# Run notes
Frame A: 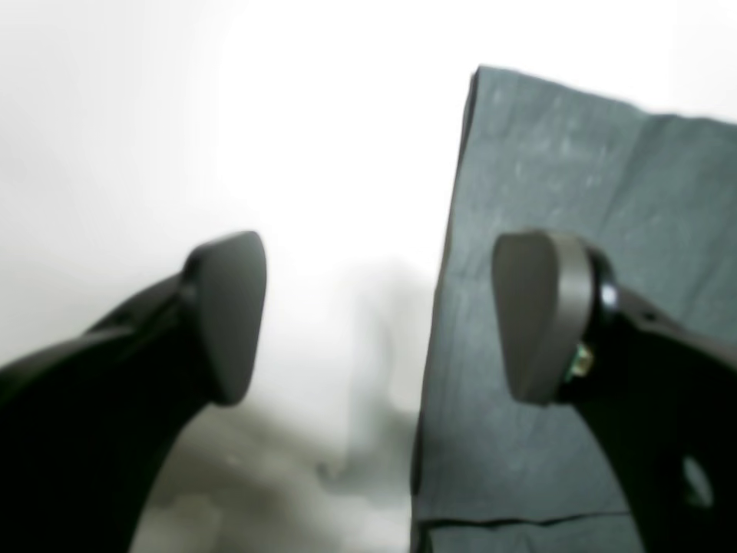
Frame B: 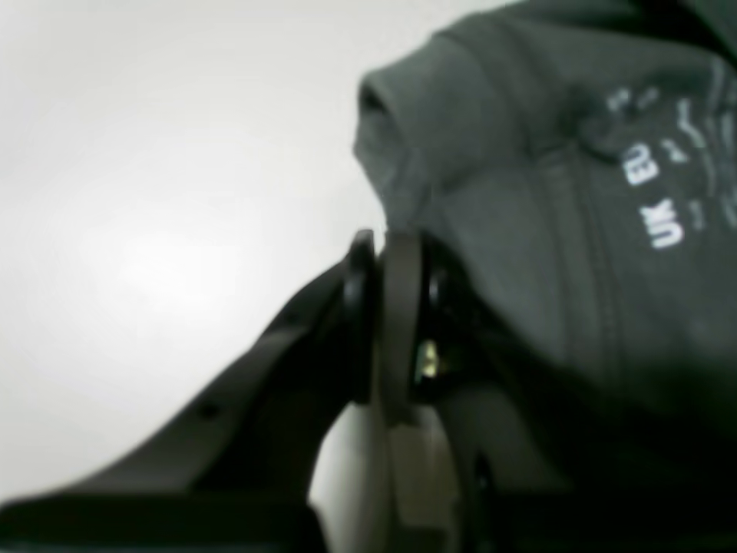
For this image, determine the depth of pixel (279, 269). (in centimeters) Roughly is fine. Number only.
15
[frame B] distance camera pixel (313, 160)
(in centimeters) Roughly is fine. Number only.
15
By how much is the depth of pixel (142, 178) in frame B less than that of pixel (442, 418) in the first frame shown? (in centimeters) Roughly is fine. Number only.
4
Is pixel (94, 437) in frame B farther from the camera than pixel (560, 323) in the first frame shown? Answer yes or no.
yes
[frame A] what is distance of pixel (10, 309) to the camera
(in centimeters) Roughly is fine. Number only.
18
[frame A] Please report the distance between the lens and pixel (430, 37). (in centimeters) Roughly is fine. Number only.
16
